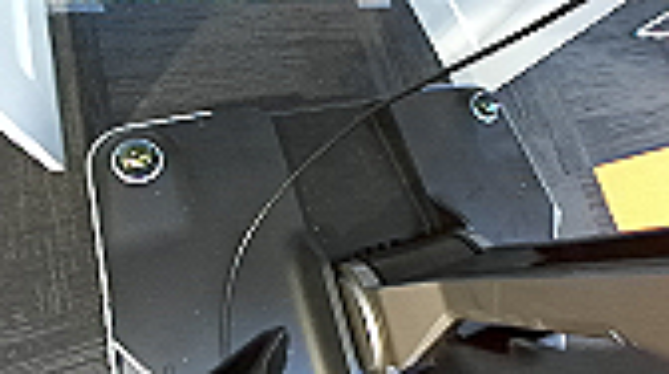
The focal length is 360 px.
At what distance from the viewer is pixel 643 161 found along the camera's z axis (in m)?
1.146

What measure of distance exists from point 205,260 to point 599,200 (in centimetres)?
113.8

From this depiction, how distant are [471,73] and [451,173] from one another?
37.6 centimetres

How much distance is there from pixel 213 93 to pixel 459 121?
0.499 meters

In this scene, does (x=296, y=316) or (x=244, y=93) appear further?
(x=244, y=93)

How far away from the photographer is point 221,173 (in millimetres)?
446

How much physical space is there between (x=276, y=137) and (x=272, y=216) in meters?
0.115

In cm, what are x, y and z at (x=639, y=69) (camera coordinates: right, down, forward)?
(111.1, -45.6, 127.3)

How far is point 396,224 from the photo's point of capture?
0.522 meters

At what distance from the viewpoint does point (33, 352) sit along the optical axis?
551 millimetres

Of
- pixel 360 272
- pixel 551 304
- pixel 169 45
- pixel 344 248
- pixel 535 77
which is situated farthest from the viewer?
pixel 535 77

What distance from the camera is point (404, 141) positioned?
1.817 ft

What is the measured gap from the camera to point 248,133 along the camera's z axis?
47.9 cm

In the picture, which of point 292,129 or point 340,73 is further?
point 340,73

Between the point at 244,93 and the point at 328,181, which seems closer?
the point at 328,181

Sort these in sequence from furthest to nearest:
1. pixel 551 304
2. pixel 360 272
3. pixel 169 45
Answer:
pixel 169 45
pixel 360 272
pixel 551 304

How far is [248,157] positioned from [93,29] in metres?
0.510

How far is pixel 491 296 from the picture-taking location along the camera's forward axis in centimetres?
23.5

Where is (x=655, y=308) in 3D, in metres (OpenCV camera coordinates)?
(0.141, 0.049, 0.154)

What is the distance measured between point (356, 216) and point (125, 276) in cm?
29.2

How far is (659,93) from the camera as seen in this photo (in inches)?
50.33

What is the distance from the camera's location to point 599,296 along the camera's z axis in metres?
0.174

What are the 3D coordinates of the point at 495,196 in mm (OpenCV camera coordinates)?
(264, 1, 567)
